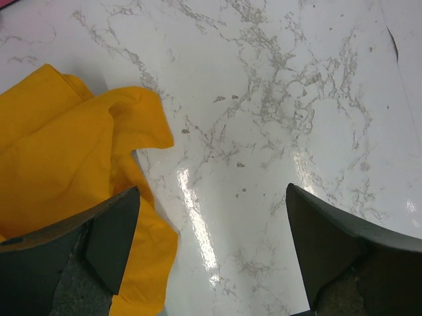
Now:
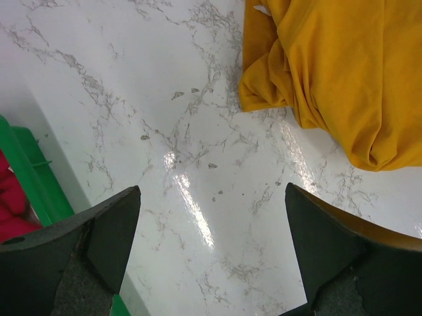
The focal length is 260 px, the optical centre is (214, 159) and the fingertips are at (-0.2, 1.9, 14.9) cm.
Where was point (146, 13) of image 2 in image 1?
[204, 28]
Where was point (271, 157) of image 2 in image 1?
[294, 164]
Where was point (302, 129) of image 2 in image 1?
[325, 144]
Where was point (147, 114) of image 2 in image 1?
[190, 111]
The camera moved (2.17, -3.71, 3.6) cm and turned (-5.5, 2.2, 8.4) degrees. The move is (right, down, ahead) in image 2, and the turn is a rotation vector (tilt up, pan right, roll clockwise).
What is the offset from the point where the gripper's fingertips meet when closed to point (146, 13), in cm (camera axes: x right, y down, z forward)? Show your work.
Match in image 1: (204, 28)
Lens distortion: small
Corrected for the turn = (204, 28) rotated by (5.5, -2.2, -8.4) degrees = (171, -2)
Shift in x = 171 − 146 = 25 px
Pixels from centre = 171 − 214 = -43 px
Depth = (focal length × move right − pixels from centre × move ahead) / shift = (260 × 2.17 − (-43) × 3.6) / 25 = (564.2 − (-154.8)) / 25 = 719 / 25 = 28.8 cm
Right of the camera ≈ -7.7 cm
Down from the camera ≈ -16.4 cm
Offset = (right, down, depth) − fingertips = (-7.7, -16.4, 28.8) − (-0.2, 1.9, 14.9) = (-7.5, -18.3, 13.9) cm
Between the fingers? no
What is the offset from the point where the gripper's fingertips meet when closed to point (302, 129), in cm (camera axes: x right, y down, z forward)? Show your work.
Match in image 1: (325, 144)
Lens distortion: small
Corrected for the turn = (325, 144) rotated by (5.5, -2.2, -8.4) degrees = (310, 104)
Shift in y = 104 − 129 = -25 px
Pixels from centre = 104 − 159 = -55 px
Depth = (focal length × move down − pixels from centre × move ahead) / shift = (260 × (-3.71) − (-55) × 3.6) / (-25) = (-964.6 − (-198)) / (-25) = -766.6 / (-25) = 30.7 cm
Right of the camera = (x − centre x) × depth / focal length = (302 − 214) × 30.7 / 260 = 10.4 cm
Down from the camera = (y − centre y) × depth / focal length = (129 − 159) × 30.7 / 260 = -3.5 cm
Offset = (right, down, depth) − fingertips = (10.4, -3.5, 30.7) − (-0.2, 1.9, 14.9) = (10.6, -5.4, 15.8) cm
Between the fingers? no
